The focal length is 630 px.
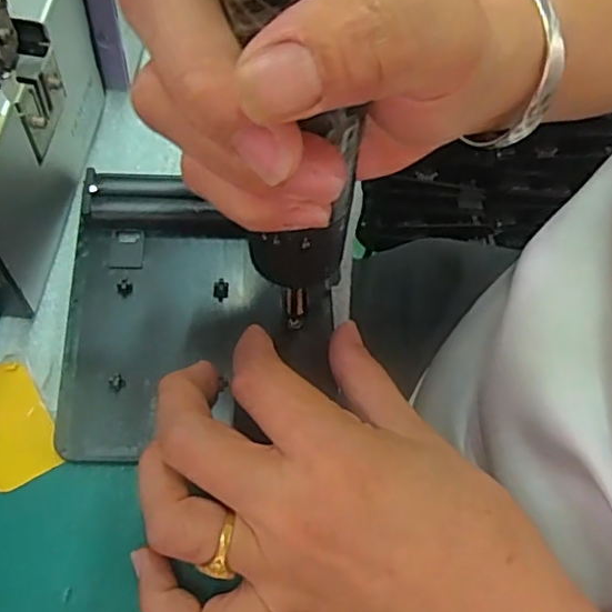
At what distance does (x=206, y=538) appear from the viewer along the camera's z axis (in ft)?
0.627

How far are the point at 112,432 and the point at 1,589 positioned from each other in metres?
0.067

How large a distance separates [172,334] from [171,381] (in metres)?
0.041

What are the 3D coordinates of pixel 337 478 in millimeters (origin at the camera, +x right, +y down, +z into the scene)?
(9, 51, 185)

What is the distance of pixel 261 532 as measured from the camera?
19.3cm

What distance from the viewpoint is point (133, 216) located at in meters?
0.275

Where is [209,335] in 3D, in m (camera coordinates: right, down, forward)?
(-0.041, 0.013, 0.264)

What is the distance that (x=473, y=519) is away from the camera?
19.0 centimetres

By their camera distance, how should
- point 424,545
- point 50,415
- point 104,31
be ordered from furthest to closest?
1. point 104,31
2. point 50,415
3. point 424,545

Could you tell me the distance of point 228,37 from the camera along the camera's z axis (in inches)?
5.59

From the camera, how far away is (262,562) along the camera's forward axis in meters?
0.194

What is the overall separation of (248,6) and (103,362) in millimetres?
160

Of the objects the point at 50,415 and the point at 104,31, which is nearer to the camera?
the point at 50,415

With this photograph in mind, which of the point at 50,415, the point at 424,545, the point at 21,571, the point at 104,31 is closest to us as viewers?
the point at 424,545

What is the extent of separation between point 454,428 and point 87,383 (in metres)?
0.193

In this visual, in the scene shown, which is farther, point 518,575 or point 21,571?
point 21,571

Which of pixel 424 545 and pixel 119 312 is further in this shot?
pixel 119 312

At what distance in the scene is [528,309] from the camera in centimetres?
28.8

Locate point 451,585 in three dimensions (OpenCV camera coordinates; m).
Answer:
(0.042, 0.082, 0.185)

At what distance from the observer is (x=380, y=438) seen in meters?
0.195

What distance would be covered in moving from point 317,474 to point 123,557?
0.087m

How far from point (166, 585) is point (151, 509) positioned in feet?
0.094

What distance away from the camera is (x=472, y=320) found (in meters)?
0.392
